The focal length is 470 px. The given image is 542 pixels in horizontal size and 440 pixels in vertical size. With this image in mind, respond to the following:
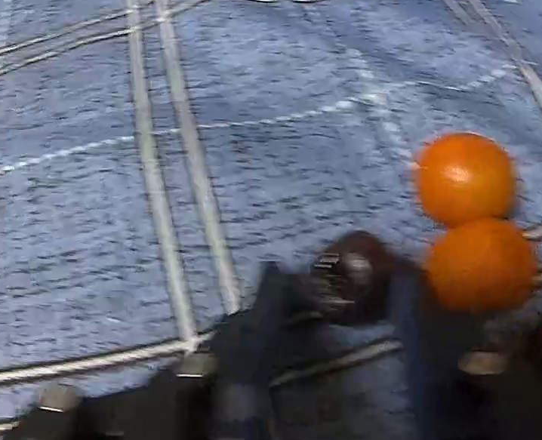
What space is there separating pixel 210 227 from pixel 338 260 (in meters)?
0.044

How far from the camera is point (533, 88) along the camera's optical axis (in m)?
0.163

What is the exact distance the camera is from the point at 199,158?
0.152 m

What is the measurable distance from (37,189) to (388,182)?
0.120 metres

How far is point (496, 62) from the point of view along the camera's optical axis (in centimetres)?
17.1

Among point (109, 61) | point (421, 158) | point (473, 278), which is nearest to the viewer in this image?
point (473, 278)

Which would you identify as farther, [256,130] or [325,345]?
[256,130]

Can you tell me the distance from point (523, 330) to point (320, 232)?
0.070 meters

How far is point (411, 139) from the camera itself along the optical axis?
6.07 inches

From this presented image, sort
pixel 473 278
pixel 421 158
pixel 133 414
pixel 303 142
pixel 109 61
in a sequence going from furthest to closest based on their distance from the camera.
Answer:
pixel 109 61 > pixel 303 142 > pixel 421 158 > pixel 473 278 > pixel 133 414

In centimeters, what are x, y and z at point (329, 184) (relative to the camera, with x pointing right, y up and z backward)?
(1.9, 1.1, -14.7)

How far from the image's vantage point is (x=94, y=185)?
148mm

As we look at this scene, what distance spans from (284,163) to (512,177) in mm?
72

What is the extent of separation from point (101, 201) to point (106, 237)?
0.51 inches

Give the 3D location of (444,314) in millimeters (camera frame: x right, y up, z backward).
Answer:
(37, -21, -95)

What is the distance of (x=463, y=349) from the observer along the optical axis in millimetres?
84

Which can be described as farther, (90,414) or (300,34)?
(300,34)

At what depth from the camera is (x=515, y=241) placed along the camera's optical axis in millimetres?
110

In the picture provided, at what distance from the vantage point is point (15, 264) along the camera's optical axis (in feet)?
0.450

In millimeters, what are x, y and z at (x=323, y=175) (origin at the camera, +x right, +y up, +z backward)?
(17, 14, -149)

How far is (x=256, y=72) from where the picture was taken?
17.0 cm

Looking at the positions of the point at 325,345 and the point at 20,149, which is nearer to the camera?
the point at 325,345

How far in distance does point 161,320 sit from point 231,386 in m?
0.055
